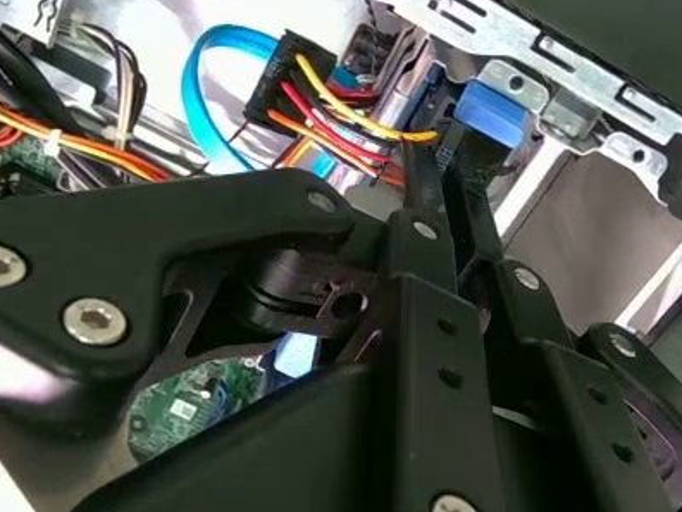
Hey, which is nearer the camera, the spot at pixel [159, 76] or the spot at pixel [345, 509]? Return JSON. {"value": "spot at pixel [345, 509]"}
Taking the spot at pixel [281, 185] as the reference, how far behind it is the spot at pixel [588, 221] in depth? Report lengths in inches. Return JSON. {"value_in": 5.9}
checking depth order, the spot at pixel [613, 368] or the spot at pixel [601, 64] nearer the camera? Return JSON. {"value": "spot at pixel [613, 368]"}
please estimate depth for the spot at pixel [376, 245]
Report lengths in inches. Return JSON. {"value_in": 4.7}
